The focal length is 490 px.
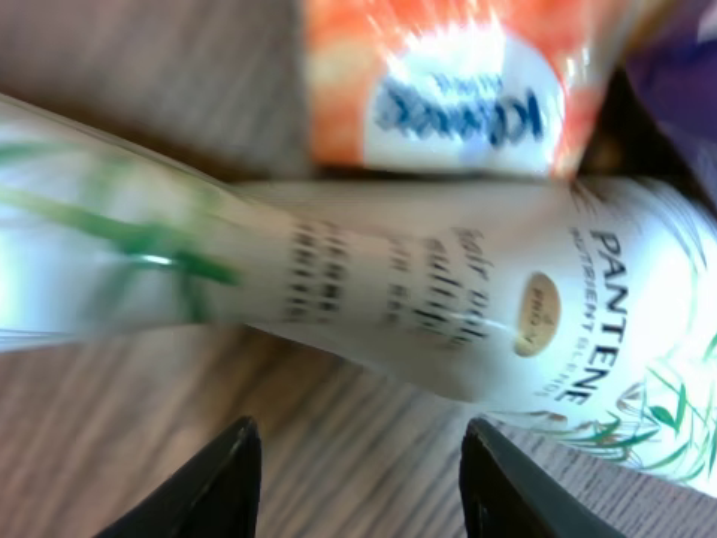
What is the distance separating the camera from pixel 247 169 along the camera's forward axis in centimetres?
10.9

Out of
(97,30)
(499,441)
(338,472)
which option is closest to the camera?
(499,441)

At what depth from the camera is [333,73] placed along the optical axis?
9.0cm

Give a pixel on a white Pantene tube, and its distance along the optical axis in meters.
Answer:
[484, 299], 0.087 meters

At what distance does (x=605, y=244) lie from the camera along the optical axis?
93mm

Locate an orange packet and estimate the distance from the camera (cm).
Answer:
(460, 82), 9.0 cm

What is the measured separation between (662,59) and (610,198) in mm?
27

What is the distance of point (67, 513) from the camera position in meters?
0.12

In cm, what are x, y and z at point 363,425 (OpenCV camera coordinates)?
(0.1, 4.0, 12.5)

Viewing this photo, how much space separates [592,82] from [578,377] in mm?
57

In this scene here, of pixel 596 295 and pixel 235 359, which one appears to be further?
pixel 235 359

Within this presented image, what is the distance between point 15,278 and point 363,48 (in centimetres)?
7.2

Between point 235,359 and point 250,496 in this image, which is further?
point 235,359

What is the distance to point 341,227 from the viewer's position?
90 mm

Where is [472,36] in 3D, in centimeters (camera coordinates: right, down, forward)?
(2.1, -4.2, 8.7)

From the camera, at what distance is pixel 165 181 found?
87 millimetres

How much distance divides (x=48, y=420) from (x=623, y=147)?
15.4 centimetres

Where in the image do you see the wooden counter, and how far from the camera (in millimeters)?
[35, 434], 120 millimeters

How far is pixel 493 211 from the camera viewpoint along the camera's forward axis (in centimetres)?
9.4

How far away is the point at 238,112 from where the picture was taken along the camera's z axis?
0.350 feet
